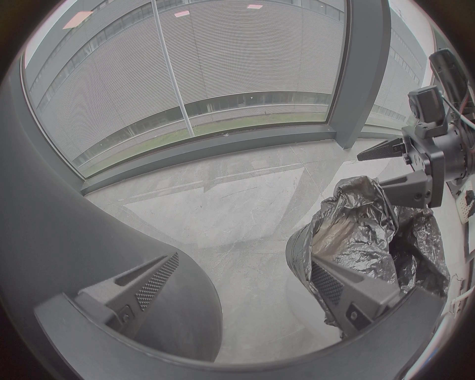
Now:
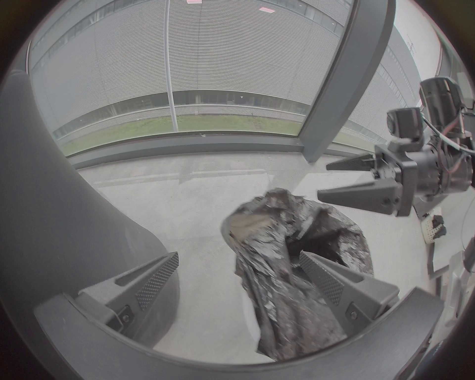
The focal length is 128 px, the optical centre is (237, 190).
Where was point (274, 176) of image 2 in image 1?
[312, 169]
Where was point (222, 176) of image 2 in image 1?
[255, 176]
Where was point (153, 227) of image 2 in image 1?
[184, 244]
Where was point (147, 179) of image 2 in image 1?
[171, 190]
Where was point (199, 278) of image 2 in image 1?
[244, 299]
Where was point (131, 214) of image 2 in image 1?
[158, 231]
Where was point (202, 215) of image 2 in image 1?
[240, 223]
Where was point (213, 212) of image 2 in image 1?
[252, 218]
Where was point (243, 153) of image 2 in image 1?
[273, 148]
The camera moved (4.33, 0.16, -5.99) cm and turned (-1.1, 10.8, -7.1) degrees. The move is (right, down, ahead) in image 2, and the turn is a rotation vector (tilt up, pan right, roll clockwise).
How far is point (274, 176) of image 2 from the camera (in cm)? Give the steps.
Match in image 1: (312, 169)
Lens distortion: too large to triangulate
Estimated depth ≈ 53.2 cm
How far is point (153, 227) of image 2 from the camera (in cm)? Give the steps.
Match in image 1: (184, 244)
Lens distortion: too large to triangulate
Estimated depth ≈ 34.5 cm
